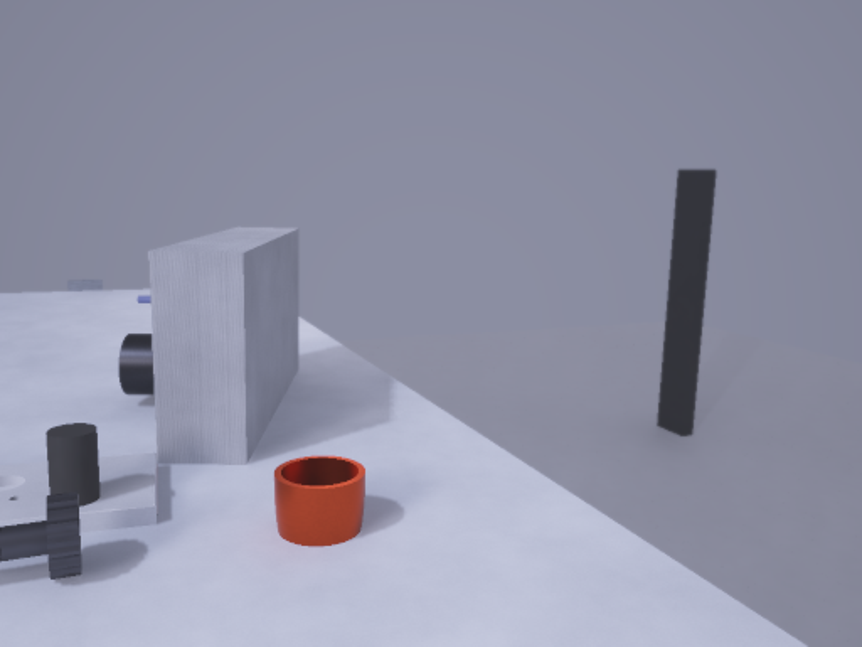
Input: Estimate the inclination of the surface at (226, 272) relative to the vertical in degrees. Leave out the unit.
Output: 0
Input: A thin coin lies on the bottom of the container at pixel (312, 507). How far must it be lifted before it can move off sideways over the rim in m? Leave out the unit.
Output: 0.021
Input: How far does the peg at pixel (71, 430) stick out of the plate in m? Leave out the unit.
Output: 0.029
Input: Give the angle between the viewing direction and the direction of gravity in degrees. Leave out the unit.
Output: 80
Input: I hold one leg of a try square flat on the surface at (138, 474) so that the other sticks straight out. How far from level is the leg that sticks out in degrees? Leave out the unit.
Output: 90
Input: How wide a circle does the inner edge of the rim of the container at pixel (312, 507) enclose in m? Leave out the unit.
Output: 0.031
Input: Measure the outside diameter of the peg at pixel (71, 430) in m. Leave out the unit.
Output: 0.019
